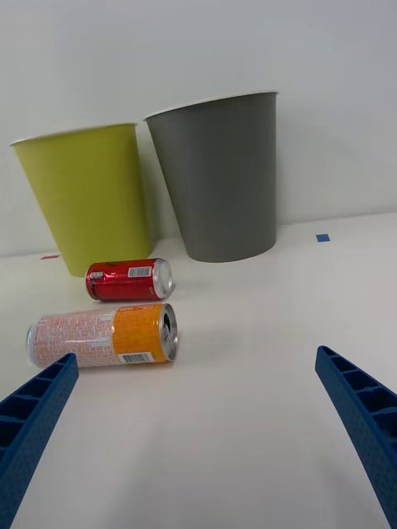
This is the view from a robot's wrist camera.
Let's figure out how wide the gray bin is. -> About 16.6 cm.
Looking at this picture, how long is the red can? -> About 11.2 cm.
